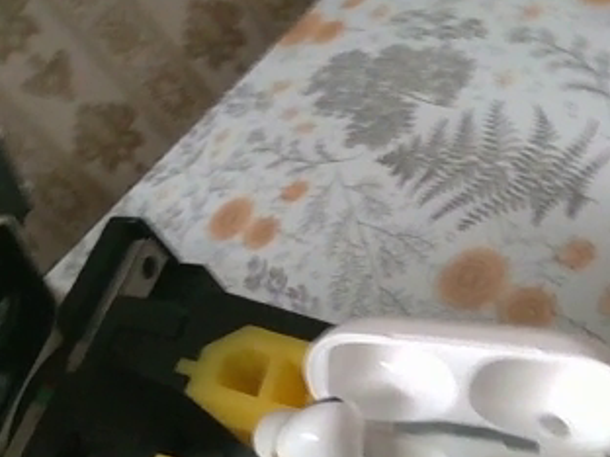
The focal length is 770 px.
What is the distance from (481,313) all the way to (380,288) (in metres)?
0.071

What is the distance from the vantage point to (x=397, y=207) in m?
0.480

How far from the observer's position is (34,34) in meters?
0.667

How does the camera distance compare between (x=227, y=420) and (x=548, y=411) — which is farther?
(x=227, y=420)

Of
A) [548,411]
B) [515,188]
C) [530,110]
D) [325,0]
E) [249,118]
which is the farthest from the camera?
[325,0]

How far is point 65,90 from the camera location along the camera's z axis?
0.695m

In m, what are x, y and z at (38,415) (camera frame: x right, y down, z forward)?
(-0.055, 0.039, 0.158)

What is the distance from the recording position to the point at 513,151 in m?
0.458

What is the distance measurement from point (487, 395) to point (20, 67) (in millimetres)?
635

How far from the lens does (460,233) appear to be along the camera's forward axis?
43.9 cm

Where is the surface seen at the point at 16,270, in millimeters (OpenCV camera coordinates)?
(-53, 8, 143)

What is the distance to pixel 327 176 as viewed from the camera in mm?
540

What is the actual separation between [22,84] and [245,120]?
0.646 ft

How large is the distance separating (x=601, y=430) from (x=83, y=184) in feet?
2.208

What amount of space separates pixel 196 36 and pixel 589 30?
38.4 centimetres

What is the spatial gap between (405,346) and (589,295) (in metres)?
0.276

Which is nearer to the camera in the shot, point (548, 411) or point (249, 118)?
point (548, 411)

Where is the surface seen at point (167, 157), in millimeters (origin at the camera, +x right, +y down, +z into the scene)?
(-119, -61, 677)

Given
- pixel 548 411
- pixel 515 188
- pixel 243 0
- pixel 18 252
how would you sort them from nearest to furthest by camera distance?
pixel 548 411 → pixel 18 252 → pixel 515 188 → pixel 243 0

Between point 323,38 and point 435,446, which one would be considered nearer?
point 435,446

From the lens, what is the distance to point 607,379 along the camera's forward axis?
0.108 meters

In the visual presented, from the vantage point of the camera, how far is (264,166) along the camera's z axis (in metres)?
0.588

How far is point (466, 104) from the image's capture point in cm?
50.9
